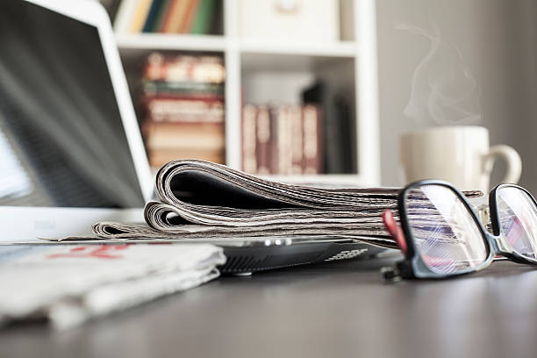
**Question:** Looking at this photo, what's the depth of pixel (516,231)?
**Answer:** Roughly 20.5 inches from the viewpoint.

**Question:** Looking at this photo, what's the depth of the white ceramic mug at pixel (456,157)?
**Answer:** Roughly 32.0 inches from the viewpoint.

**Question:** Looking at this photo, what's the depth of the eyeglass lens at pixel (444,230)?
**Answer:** Roughly 19.8 inches from the viewpoint.

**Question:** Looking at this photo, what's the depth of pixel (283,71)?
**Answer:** Roughly 45.6 inches from the viewpoint.

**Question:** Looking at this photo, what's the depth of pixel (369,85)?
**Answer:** Roughly 42.4 inches from the viewpoint.

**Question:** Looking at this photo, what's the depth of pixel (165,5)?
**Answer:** Roughly 40.2 inches from the viewpoint.

